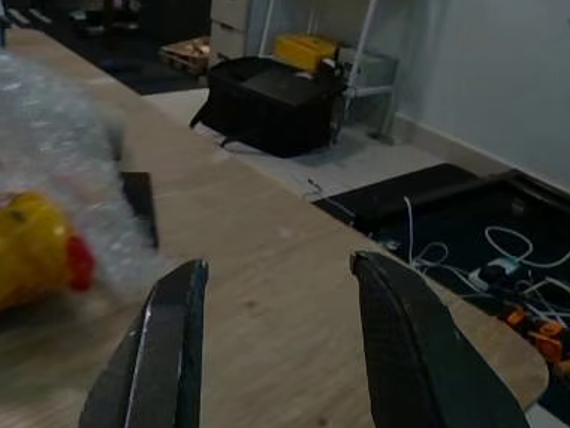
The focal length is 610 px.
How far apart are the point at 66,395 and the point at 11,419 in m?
0.02

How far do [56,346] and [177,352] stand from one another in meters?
0.22

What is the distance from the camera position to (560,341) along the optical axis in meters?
1.40

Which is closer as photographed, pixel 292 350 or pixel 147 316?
pixel 147 316

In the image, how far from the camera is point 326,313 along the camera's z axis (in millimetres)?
324

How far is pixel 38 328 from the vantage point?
281mm

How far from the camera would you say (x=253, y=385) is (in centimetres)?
27.5

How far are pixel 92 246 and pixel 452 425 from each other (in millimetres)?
239

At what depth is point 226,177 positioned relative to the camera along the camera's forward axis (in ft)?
1.46

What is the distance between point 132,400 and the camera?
72 millimetres

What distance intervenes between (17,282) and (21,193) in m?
0.04

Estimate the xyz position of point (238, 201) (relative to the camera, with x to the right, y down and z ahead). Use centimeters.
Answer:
(-3.2, -0.9, 41.5)

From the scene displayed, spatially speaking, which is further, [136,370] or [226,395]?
[226,395]

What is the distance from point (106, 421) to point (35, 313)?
0.24 m

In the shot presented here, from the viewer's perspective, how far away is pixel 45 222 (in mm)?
268

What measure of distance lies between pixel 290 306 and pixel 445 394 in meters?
0.25

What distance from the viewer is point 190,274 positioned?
9.9 cm

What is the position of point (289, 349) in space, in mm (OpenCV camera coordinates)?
(2, 65, 297)

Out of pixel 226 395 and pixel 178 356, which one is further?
pixel 226 395

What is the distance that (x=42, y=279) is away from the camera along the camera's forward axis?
271mm

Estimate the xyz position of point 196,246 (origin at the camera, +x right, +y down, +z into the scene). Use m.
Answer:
(-0.053, 0.019, 0.361)
